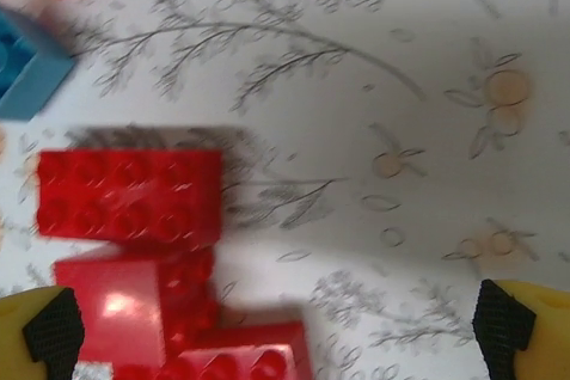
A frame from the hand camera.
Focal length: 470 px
### For lining up with the blue brick at (10, 61), which lateral direction is correct for the gripper?
left

### To get the red lego at (127, 196) over to the blue brick at (10, 61), would it have to go right or left in the image?
left

### can you tell me if the red lego at (127, 196) is down or up from the blue brick at (10, 61) in the picture?
down

